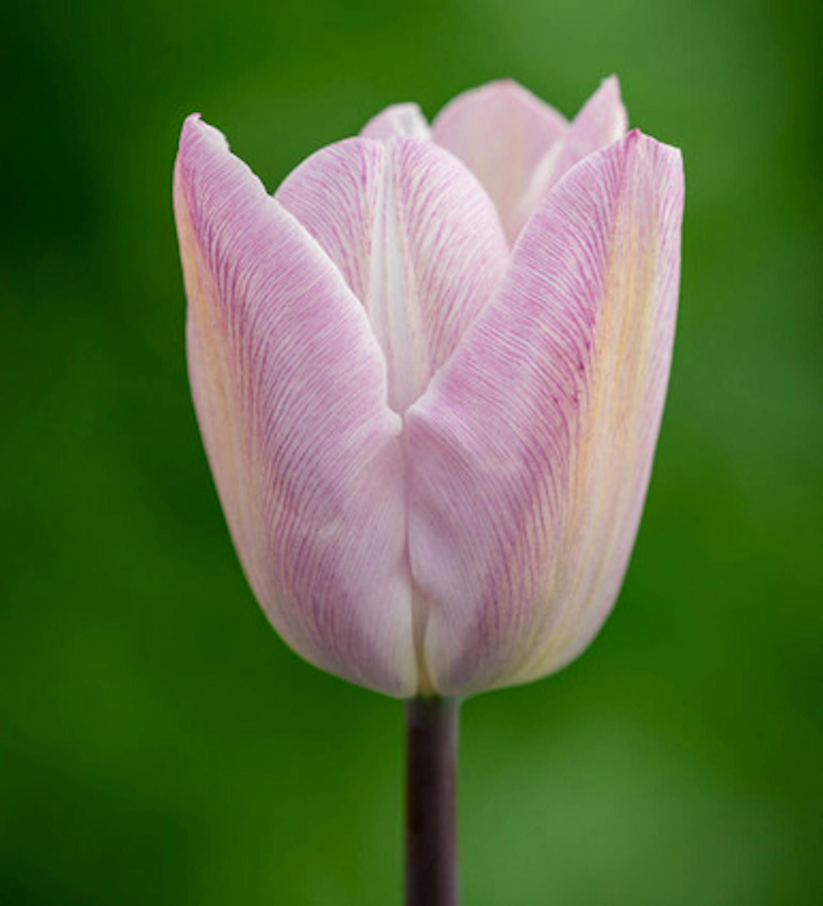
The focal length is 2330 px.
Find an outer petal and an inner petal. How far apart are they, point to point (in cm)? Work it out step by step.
Outer petal: pixel (292, 420), depth ≈ 23.3 cm
Inner petal: pixel (404, 246), depth ≈ 24.1 cm
Gap across the image ≈ 2.1 cm
Depth gap = 24.1 - 23.3 = 0.8 cm
Straight-line distance = √(gap across the image² + depth gap²) = √(2.1² + 0.8²) = 2.2 cm
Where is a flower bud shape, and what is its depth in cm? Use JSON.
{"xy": [437, 380], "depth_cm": 23.5}
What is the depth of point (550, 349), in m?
0.230
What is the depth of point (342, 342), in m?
0.232
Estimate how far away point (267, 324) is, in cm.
23.1
